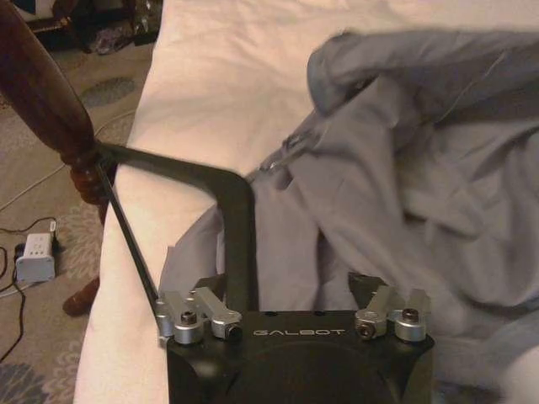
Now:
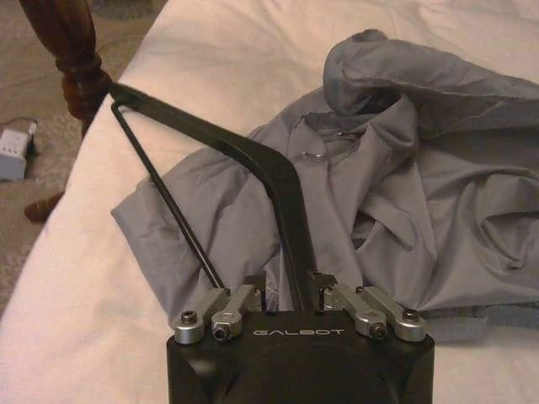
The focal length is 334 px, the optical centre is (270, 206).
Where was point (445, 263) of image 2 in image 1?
[523, 243]
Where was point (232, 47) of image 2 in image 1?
[222, 93]
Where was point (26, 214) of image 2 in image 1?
[65, 310]
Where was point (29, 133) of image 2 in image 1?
[51, 231]
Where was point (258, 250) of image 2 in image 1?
[316, 286]
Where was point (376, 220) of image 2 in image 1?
[426, 220]
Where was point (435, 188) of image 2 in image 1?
[476, 166]
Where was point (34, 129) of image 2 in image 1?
[55, 226]
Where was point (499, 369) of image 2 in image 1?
out of view
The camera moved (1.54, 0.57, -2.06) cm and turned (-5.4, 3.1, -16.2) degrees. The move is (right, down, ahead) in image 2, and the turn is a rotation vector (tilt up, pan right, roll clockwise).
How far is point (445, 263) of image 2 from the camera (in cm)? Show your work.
Match in image 1: (523, 243)
Lens distortion: small
With the camera's turn undone = (523, 243) rotated by (5.4, -3.1, 16.2) degrees = (478, 274)
Shift in x = 478 - 445 = 33 px
Pixels from centre = 478 - 270 = 208 px
Depth = (focal length * move right - pixels from centre * move ahead) / shift = (334 * 1.54 - 208 * (-2.06)) / 33 = (514.36 - (-428.48)) / 33 = 942.84 / 33 = 28.6 cm
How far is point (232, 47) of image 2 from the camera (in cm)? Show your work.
Match in image 1: (222, 93)
Lens distortion: small
With the camera's turn undone = (222, 93) rotated by (5.4, -3.1, 16.2) degrees = (241, 44)
Shift in x = 241 - 232 = 9 px, too small to triangulate
Estimated depth ~ 52.1 cm
